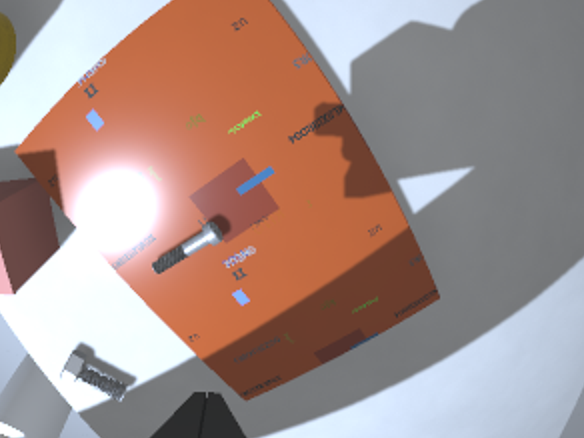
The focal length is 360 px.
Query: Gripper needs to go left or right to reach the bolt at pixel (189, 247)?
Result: Left.
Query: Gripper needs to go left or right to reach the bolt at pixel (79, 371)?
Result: Left.
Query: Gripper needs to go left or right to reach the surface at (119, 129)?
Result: Left.
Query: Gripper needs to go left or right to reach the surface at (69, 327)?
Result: Left.
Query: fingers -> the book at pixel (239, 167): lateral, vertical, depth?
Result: Right 0.3 in, up 2.2 in, forward 4.2 in.
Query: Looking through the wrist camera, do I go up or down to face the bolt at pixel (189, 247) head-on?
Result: Up.
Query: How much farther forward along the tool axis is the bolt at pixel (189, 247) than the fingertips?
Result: Approx. 3.9 in.
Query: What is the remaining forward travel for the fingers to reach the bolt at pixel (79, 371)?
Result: Approx. 4.3 in.
